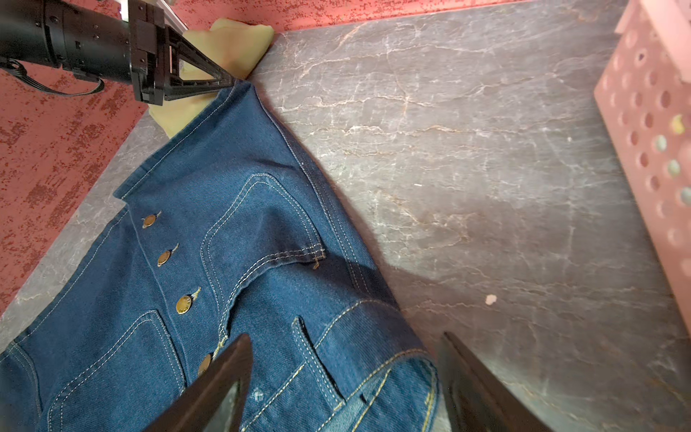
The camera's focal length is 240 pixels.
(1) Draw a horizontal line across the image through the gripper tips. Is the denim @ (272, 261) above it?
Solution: yes
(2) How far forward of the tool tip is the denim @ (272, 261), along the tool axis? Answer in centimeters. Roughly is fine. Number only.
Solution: 10
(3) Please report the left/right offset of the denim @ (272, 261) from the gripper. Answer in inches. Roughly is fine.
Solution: left 2
